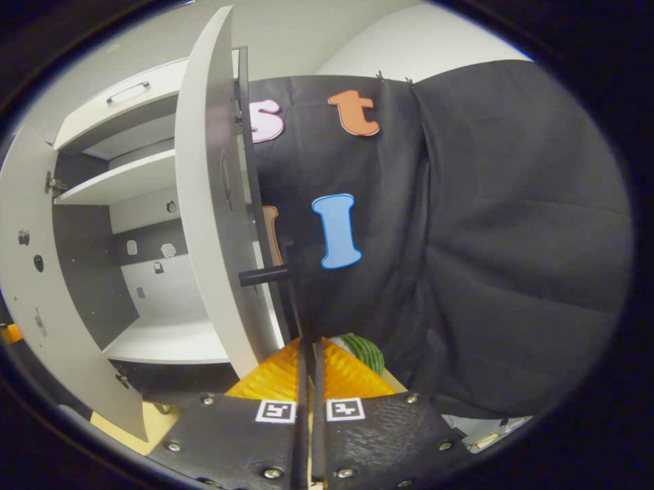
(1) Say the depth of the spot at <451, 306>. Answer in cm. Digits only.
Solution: 78.2
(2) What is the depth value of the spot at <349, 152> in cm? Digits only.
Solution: 76.4
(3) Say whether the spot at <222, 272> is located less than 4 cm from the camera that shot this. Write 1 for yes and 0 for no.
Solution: 0
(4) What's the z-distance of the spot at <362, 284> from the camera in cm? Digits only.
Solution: 82.5
